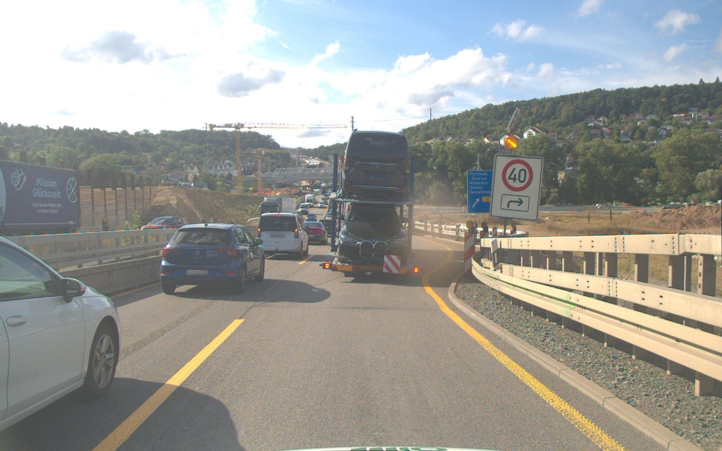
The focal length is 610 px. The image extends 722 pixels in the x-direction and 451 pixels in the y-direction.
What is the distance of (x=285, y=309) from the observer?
10983 millimetres

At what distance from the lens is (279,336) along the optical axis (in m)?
8.30

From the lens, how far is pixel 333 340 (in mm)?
8092

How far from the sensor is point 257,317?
9980 mm

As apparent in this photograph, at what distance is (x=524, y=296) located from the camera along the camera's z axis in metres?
9.09

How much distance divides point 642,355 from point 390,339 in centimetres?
318

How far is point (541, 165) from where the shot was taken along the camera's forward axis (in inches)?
617

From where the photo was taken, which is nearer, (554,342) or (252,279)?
(554,342)

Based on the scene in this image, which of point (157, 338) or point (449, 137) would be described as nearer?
point (157, 338)

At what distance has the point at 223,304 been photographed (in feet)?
37.8

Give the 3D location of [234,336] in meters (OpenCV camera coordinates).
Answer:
(-1.82, 1.50, 8.33)

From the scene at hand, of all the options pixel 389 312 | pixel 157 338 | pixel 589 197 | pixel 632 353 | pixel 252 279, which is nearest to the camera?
pixel 632 353

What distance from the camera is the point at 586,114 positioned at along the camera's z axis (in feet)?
49.1

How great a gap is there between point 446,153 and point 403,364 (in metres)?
9.89

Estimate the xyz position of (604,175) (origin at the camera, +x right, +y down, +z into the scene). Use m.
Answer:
(5.84, -1.09, 14.96)

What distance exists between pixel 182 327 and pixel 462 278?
345 inches

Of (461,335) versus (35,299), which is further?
(461,335)

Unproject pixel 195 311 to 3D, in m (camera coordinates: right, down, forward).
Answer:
(-3.01, 1.51, 10.69)

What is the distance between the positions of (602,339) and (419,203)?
29.3 ft

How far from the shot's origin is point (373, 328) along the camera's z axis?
9014 millimetres

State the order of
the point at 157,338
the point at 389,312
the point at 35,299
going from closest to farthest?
the point at 35,299 → the point at 157,338 → the point at 389,312

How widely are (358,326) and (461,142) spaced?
8.32m

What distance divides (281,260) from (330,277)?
7.95 m
